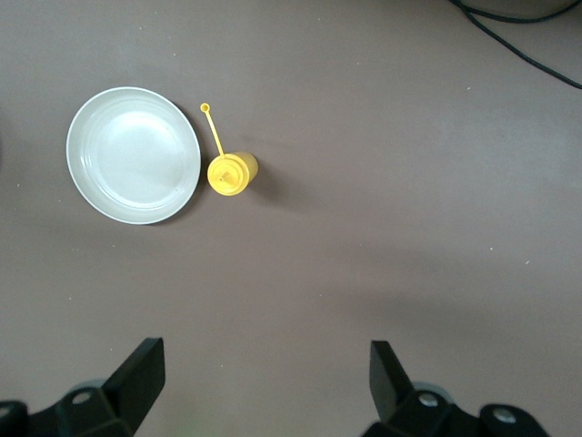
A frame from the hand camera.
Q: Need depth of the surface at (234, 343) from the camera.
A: 59.8 centimeters from the camera.
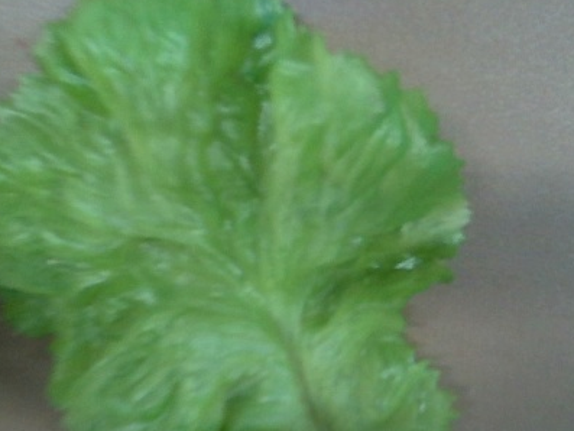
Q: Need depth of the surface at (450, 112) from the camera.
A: 14.4 centimeters from the camera.
